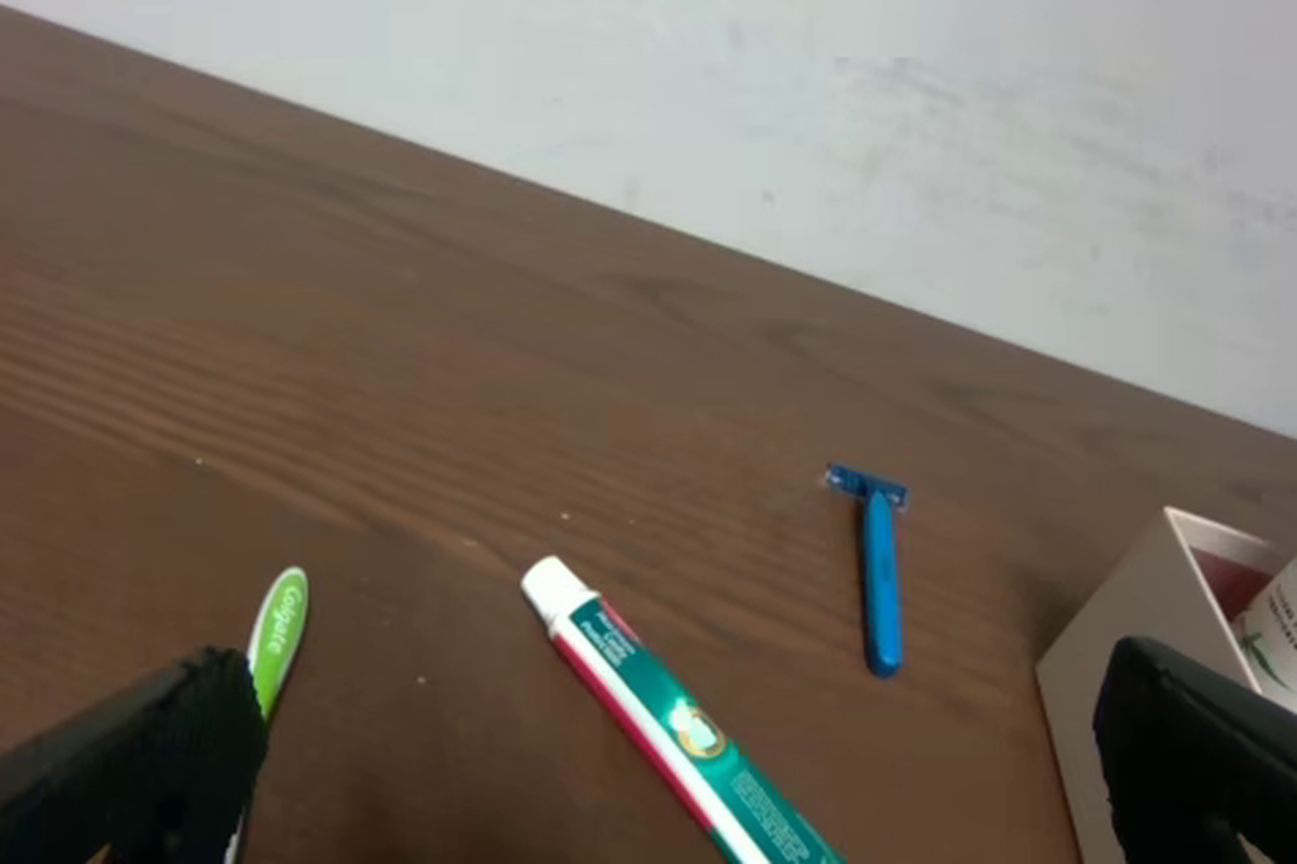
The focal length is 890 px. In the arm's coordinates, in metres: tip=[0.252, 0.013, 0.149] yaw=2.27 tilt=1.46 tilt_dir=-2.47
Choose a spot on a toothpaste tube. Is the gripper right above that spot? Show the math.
Toothpaste tube: pixel (739, 808)
Spot straight below the gripper: below the image
Offset right in the image ≈ 0.072 m
Offset up in the image ≈ 0.084 m
Image right, in the arm's axes = (cos(yaw), sin(yaw)) = (cos(2.27), sin(2.27)) = (-0.644, 0.765)
Image up, in the arm's axes = (-sin(yaw), cos(yaw)) = (-0.765, -0.644)
Move = offset right × image right + offset up × image up = 0.072 × (-0.644, 0.765) + 0.084 × (-0.765, -0.644) = (-0.111, 0.001) m
New position = tip + move = (0.252, 0.013) + (-0.111, 0.001) = (0.141, 0.014) m
Distance to move = √((-0.111)² + 0.001²) = 0.111 m
Lined up (within 0.02 m)? 0.111 ≥ 0.02, so no
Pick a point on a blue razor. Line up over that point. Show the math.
Blue razor: pixel (884, 494)
Spot straight below the gripper: below the image
Offset right in the image ≈ 0.152 m
Offset up in the image ≈ 0.250 m
Image right, in the arm's axes = (cos(yaw), sin(yaw)) = (cos(2.27), sin(2.27)) = (-0.644, 0.765)
Image up, in the arm's axes = (-sin(yaw), cos(yaw)) = (-0.765, -0.644)
Move = offset right × image right + offset up × image up = 0.152 × (-0.644, 0.765) + 0.250 × (-0.765, -0.644) = (-0.289, -0.045) m
New position = tip + move = (0.252, 0.013) + (-0.289, -0.045) = (-0.037, -0.032) m
Distance to move = √((-0.289)² + (-0.045)²) = 0.292 m
Already lined up (within 0.02 m)? 0.292 ≥ 0.02, so no
